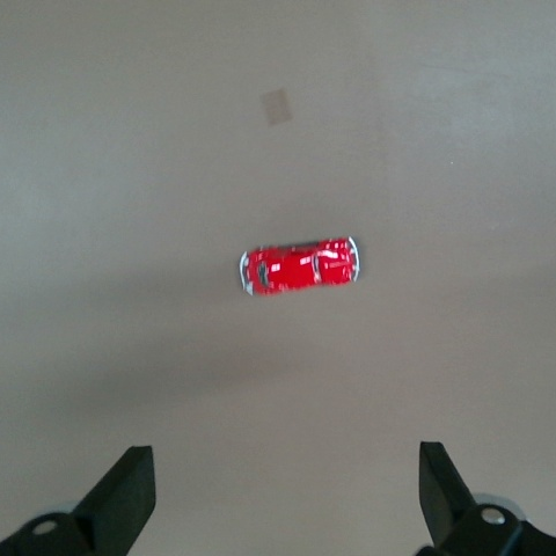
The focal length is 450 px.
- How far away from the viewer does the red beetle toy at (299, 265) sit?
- I'd say 16.8 in.
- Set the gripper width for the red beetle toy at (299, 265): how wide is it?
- Best guess: 1.7 in.
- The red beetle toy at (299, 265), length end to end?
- 4.7 in, roughly.
